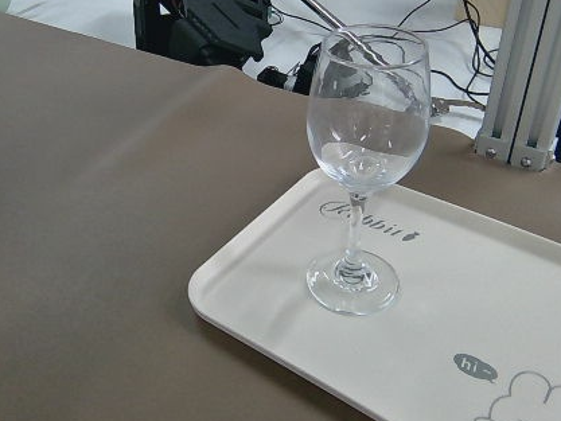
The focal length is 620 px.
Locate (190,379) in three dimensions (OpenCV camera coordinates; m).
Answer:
(-0.060, 0.113, 0.420)

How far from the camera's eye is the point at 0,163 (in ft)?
2.036

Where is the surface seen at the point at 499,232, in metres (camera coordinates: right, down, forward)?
(0.179, 0.017, 0.529)

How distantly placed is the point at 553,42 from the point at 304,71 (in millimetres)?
320

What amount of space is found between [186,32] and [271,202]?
14.35 inches

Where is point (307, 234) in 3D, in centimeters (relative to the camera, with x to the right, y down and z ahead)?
(2.3, 2.0, 53.5)

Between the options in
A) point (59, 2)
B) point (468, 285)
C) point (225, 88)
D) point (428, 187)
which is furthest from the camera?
point (59, 2)

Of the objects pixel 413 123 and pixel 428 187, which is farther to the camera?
pixel 428 187

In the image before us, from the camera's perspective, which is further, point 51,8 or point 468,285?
point 51,8

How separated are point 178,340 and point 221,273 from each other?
0.234 ft

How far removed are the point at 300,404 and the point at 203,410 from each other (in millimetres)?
62

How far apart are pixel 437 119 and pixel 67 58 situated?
20.42 inches

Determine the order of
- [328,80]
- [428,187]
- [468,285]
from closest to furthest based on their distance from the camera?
[328,80] → [468,285] → [428,187]

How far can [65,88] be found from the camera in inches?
29.60

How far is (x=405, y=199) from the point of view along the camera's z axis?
566 millimetres

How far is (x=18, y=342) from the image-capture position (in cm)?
44.2

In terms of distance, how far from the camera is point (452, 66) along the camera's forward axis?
102.5 cm

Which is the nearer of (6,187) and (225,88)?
(6,187)

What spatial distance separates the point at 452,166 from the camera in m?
0.608

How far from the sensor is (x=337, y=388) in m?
0.405

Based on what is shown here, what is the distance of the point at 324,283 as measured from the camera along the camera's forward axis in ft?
1.597

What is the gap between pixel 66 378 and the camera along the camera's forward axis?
16.50 inches

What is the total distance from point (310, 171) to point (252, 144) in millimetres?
76
